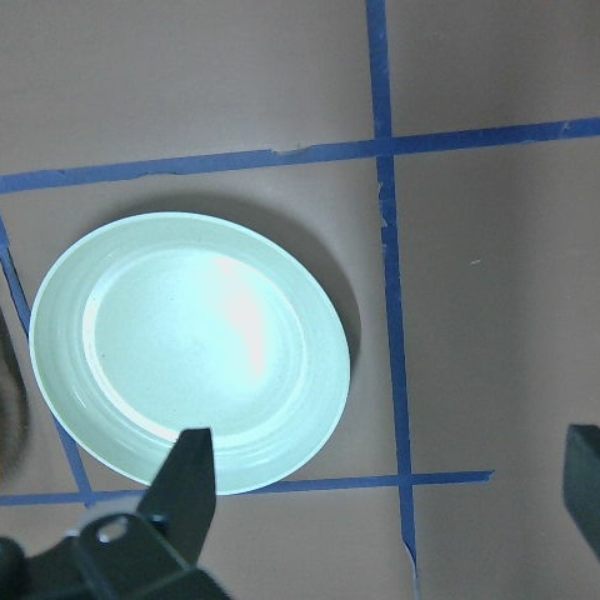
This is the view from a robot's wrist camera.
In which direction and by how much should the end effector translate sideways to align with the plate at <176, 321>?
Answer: Probably 122 mm to the left.
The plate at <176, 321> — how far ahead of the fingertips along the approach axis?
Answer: About 206 mm, forward only.
